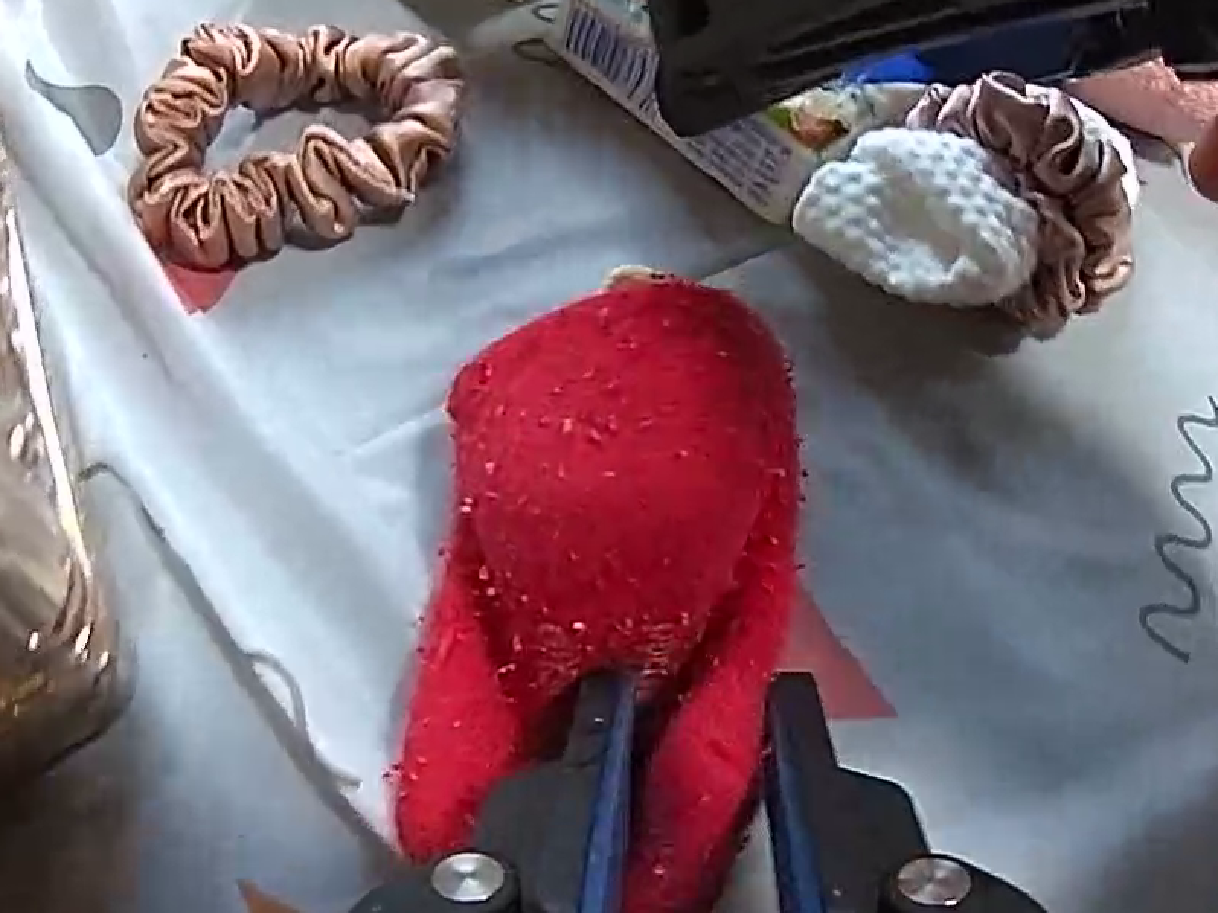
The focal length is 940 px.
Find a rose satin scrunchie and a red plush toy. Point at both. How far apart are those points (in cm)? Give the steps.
Rose satin scrunchie: pixel (313, 194), depth ≈ 16.3 cm
Red plush toy: pixel (625, 441), depth ≈ 12.6 cm
Gap across the image ≈ 7.9 cm
Depth gap = 16.3 - 12.6 = 3.7 cm
Total distance = sqrt(gap across the image^2 + depth gap^2) = sqrt(7.9^2 + 3.7^2) = 8.7 cm
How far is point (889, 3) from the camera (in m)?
0.094
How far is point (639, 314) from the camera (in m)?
0.139
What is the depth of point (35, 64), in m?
0.172
